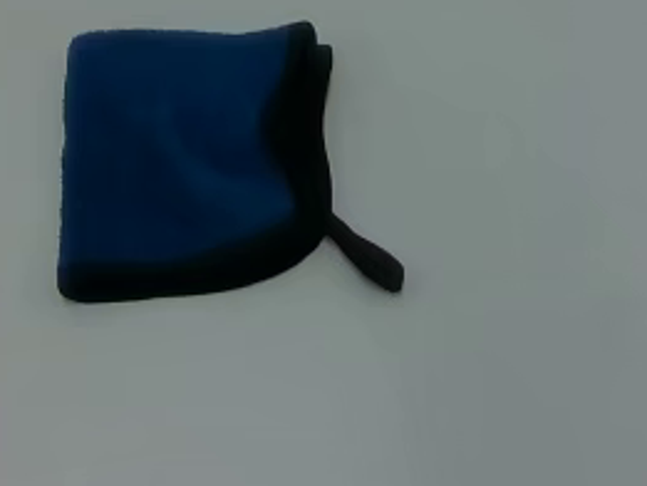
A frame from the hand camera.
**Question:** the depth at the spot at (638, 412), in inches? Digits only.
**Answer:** 20.9

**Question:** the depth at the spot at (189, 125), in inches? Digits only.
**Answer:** 24.0

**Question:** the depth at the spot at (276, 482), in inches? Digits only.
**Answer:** 20.7

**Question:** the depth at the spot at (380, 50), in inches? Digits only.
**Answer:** 24.8

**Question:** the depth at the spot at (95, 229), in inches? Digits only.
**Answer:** 23.0

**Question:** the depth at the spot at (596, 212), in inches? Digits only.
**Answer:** 22.8

